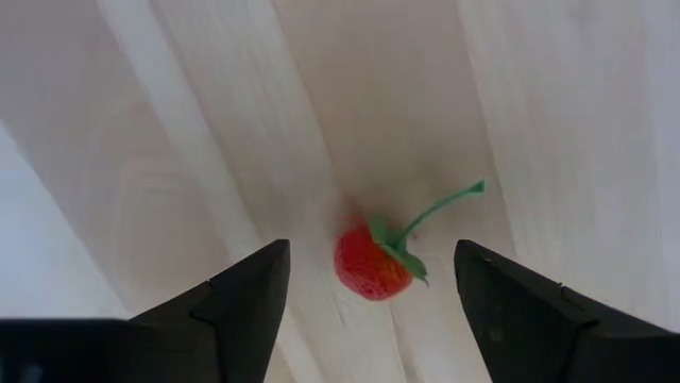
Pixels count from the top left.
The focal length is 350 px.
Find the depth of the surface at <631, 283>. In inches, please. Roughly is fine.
Somewhere near 4 inches.
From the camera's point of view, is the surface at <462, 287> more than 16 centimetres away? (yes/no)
no
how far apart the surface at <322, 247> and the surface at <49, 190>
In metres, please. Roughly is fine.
Just about 0.09 metres.
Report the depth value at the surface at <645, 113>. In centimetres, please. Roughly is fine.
10 centimetres.
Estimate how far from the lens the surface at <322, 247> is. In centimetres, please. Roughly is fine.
Looks like 11 centimetres.
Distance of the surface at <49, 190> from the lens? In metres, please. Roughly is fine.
0.11 metres, roughly.
